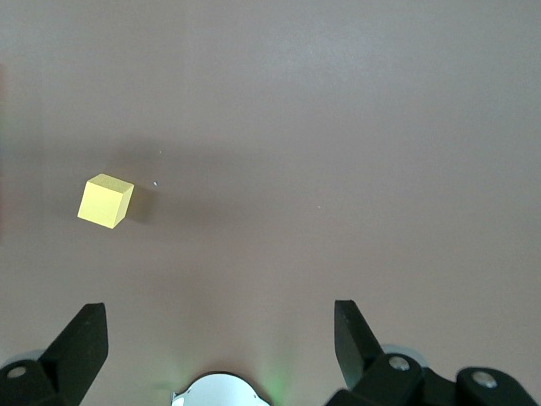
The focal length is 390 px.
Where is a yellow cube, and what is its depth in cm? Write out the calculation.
Pixel: (107, 195)
Endpoints: (97, 223), (113, 178)
Size in pixels = sqrt((113 - 97)^2 + (223 - 178)^2) = 48 px
Physical size ≈ 7.7 cm
Depth = focal length * physical size / size in pixels = 390 * 7.7 / 48 = 62.6 cm
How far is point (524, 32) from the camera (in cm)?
58.9
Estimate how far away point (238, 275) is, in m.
0.687
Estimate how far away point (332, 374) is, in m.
0.720
